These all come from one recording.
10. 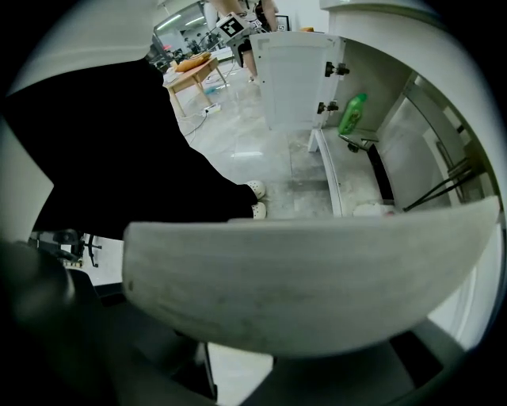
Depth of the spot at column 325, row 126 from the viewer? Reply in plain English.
Roughly 51.0 centimetres.
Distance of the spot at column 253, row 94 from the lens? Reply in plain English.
The depth is 111.0 centimetres.
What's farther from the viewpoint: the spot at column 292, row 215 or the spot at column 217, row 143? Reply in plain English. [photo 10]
Probably the spot at column 217, row 143.
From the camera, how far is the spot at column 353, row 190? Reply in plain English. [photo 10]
Estimated at 40.7 centimetres.
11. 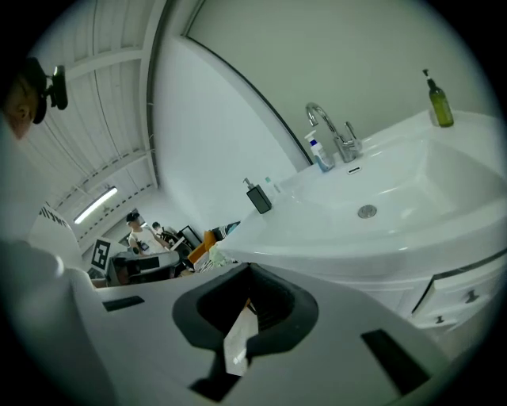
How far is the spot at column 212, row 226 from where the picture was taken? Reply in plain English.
The spot at column 212, row 226 sits about 205.0 centimetres away.
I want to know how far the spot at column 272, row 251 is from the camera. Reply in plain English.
It's about 24.0 centimetres away.
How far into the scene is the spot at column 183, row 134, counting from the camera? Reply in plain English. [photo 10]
Estimated at 112.7 centimetres.
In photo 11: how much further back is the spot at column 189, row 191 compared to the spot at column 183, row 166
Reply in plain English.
About 34.4 centimetres.
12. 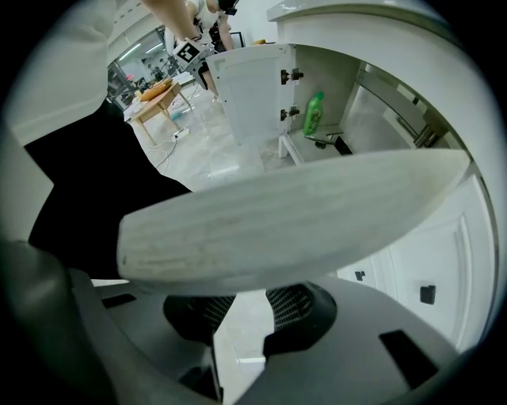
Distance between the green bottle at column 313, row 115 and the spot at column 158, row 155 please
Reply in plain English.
Around 154.3 centimetres.
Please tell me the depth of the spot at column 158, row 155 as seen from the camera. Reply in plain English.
About 113.7 centimetres from the camera.
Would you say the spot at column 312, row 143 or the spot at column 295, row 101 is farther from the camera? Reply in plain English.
the spot at column 312, row 143
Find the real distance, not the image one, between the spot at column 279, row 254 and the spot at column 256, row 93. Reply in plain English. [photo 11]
Best guess: 92.3 centimetres.
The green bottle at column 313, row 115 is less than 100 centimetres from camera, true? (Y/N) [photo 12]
Y
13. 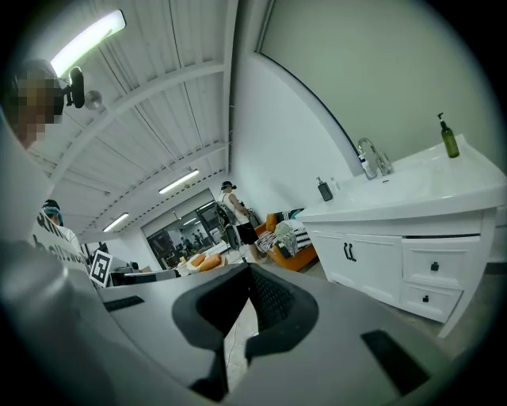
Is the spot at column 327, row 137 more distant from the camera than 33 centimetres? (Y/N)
Y
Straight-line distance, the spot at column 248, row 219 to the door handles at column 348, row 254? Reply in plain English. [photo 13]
That's roughly 160.9 centimetres.
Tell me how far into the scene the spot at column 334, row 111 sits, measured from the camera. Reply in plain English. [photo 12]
49.3 centimetres from the camera.
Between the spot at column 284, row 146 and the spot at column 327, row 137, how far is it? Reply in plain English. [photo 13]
Just about 58.7 centimetres.
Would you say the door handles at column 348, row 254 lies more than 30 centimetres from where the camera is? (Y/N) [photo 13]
Y
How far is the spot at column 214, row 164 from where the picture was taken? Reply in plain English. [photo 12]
The depth is 90.1 centimetres.
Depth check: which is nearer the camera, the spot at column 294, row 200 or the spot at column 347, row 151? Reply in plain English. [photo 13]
I'd say the spot at column 347, row 151.
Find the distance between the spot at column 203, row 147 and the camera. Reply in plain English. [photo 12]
Around 101.1 centimetres.
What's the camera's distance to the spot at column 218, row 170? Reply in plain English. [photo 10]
The spot at column 218, row 170 sits about 85.1 centimetres away.
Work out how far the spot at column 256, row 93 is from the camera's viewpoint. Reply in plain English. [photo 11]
Its depth is about 63.2 centimetres.
